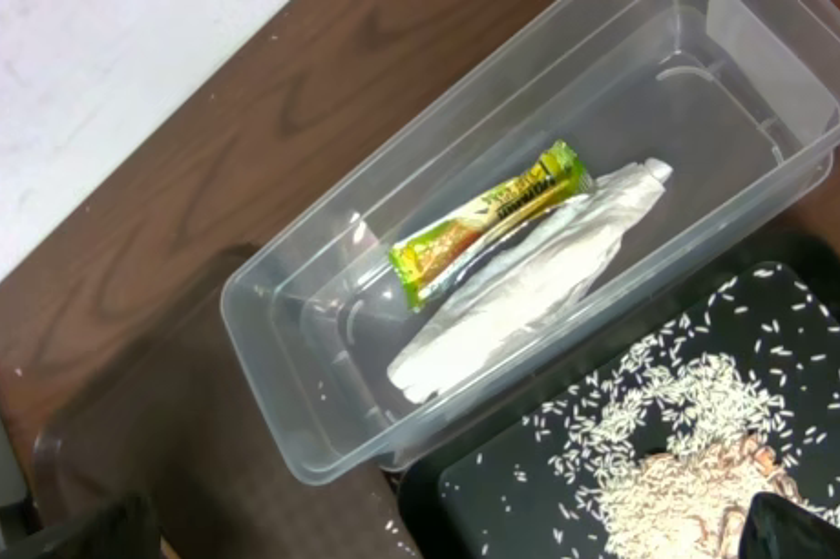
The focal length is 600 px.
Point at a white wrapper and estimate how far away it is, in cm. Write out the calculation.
Position in the image: (539, 276)
Endpoints: (398, 387), (671, 173)
Apparent span = √((671 − 398)² + (387 − 173)²) = 347 px
Real span ≈ 19.9 cm
Depth = focal length × real span ÷ apparent span = 600 × 19.9 ÷ 347 = 34.4 cm
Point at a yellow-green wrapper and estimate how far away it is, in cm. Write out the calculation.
Position in the image: (430, 254)
Endpoints: (401, 280), (576, 157)
Apparent span = √((576 − 401)² + (280 − 157)²) = 214 px
Real span ≈ 13.1 cm
Depth = focal length × real span ÷ apparent span = 600 × 13.1 ÷ 214 = 36.7 cm
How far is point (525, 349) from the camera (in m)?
0.307
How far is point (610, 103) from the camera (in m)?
0.361
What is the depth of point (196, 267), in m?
0.480
